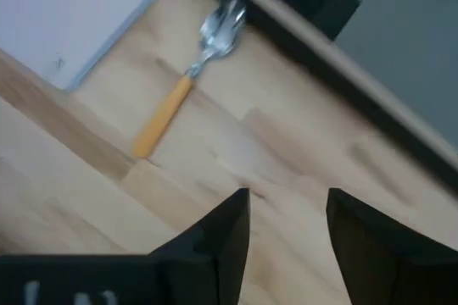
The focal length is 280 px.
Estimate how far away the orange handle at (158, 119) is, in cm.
29.2
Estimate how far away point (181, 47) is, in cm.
30.3
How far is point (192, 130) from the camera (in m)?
0.296
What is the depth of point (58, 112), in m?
0.278
